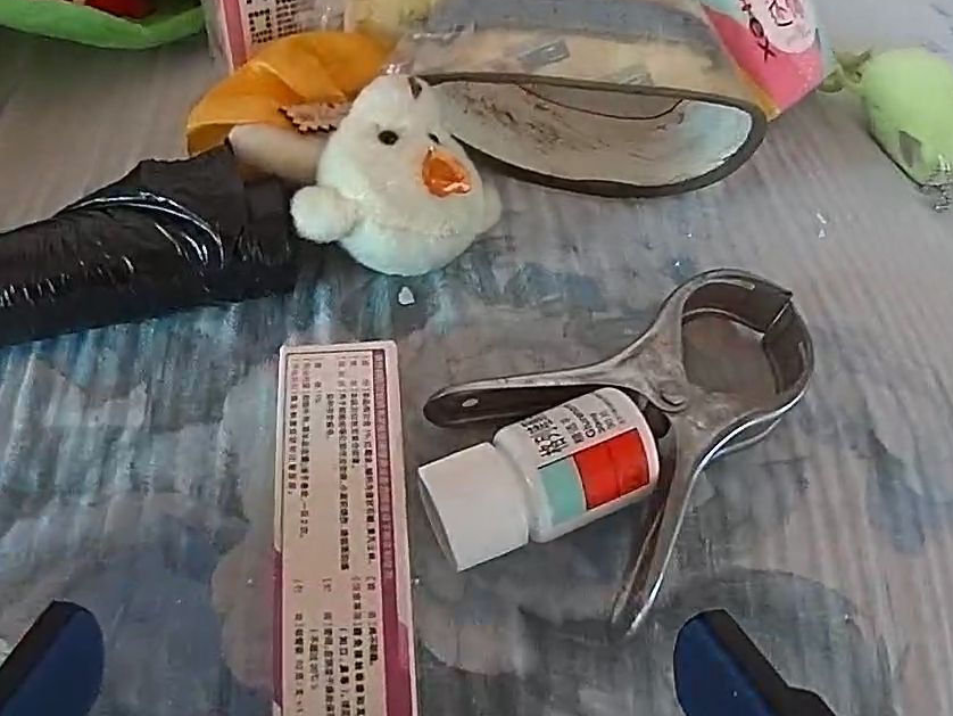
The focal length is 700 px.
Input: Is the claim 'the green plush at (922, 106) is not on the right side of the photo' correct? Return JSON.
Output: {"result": "no"}
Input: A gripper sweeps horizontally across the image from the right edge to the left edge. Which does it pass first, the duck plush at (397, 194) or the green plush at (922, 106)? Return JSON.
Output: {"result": "the green plush"}
